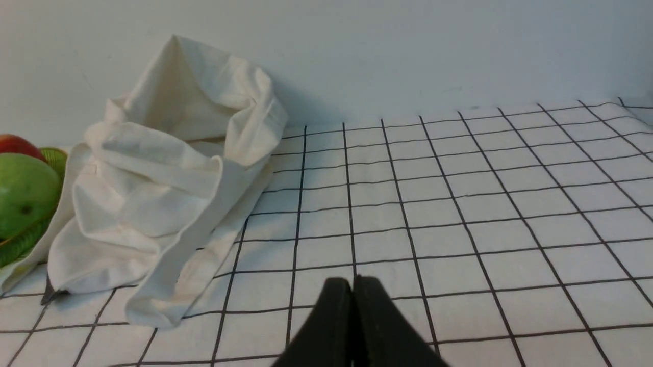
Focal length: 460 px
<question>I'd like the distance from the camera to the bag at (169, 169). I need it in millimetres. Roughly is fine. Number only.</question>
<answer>380</answer>
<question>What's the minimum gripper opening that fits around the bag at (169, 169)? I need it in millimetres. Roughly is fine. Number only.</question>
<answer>154</answer>
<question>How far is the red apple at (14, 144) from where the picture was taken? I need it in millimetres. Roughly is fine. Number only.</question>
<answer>468</answer>
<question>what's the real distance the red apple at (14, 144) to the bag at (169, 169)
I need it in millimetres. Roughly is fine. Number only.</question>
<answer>210</answer>
